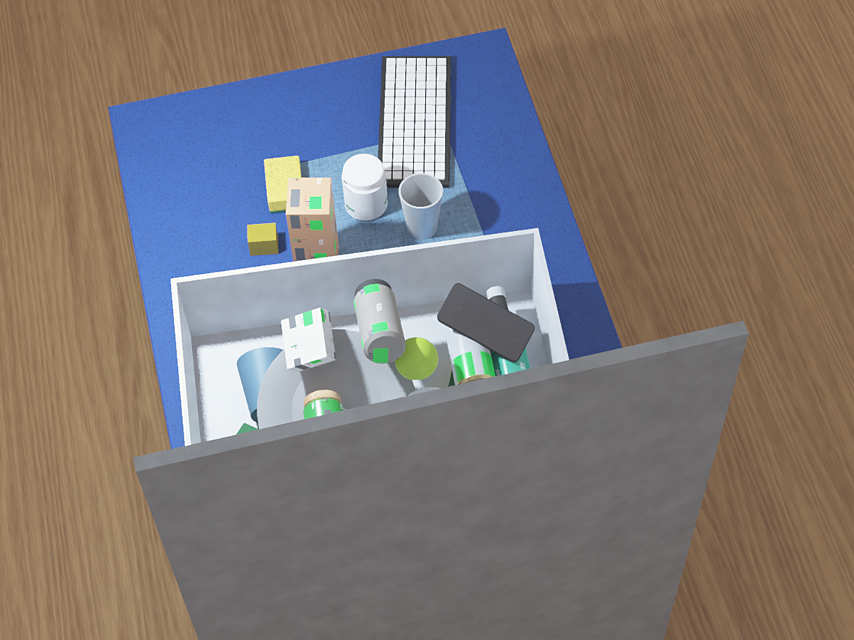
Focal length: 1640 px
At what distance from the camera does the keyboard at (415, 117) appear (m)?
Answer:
3.01 m.
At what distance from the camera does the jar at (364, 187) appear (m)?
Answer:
2.82 m.
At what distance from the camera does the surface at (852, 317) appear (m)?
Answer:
3.65 m.
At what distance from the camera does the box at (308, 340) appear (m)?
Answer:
2.58 m.
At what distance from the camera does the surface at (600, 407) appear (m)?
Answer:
2.16 m.
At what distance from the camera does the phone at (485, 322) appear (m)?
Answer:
2.65 m.
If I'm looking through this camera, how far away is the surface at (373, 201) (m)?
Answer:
2.85 m.
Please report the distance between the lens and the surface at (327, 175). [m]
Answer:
2.96 m.
